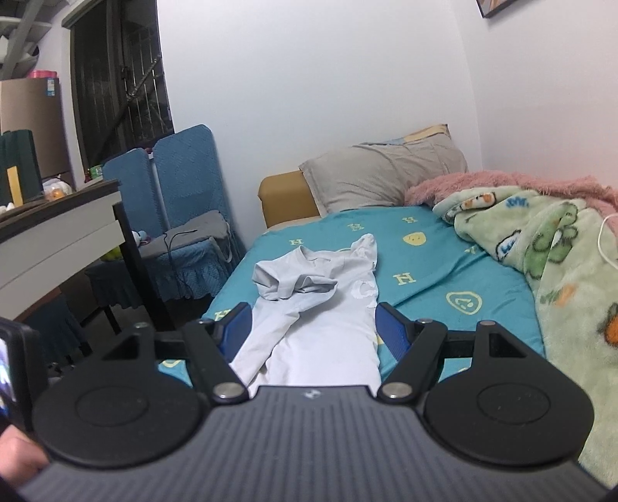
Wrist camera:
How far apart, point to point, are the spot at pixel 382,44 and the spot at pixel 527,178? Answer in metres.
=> The distance is about 0.924 m.
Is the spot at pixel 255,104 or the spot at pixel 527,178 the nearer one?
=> The spot at pixel 527,178, I think.
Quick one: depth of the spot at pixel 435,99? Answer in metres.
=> Depth: 1.170 m.
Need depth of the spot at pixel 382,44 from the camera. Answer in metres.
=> Around 1.105 m.
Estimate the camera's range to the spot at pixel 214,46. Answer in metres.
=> The camera is 1.160 m from the spot at pixel 214,46.
